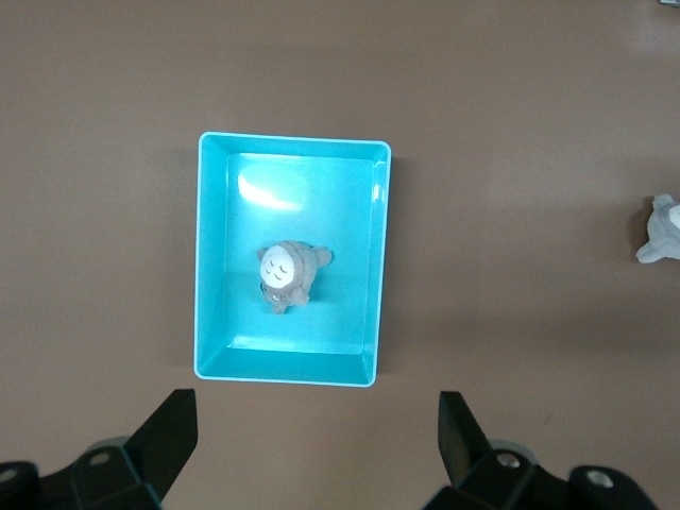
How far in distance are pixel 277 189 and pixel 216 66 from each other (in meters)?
0.200

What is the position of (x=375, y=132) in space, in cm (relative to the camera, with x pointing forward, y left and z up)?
(61.6, -4.8, 19.0)

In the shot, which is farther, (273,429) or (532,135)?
(273,429)

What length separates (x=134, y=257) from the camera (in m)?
0.629

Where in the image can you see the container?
(213, 255)

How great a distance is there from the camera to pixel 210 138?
0.525 metres

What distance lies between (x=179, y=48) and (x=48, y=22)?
0.617 feet

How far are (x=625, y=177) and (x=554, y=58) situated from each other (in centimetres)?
21.2

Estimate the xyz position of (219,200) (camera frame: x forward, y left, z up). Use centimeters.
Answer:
(59.1, 17.8, 8.5)

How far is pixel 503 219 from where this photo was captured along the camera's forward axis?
2.073ft

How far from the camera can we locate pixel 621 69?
0.611 meters

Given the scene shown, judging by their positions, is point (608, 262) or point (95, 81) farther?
point (608, 262)

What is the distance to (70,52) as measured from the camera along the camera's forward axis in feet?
1.954

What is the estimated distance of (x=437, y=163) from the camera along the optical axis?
2.039 feet

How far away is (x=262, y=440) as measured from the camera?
663mm

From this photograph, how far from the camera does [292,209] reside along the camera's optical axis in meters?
0.624

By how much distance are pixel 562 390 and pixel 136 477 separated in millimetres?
709
